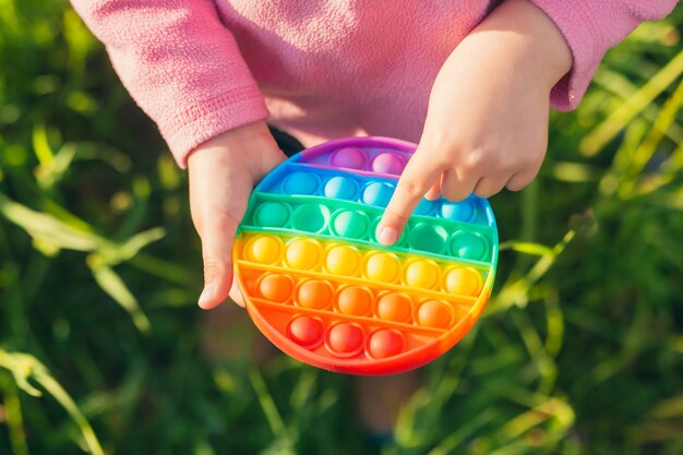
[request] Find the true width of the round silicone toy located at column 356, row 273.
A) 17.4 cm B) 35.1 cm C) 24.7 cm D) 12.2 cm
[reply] D
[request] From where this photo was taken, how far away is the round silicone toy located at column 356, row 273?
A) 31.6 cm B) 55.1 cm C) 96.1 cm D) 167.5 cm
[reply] B
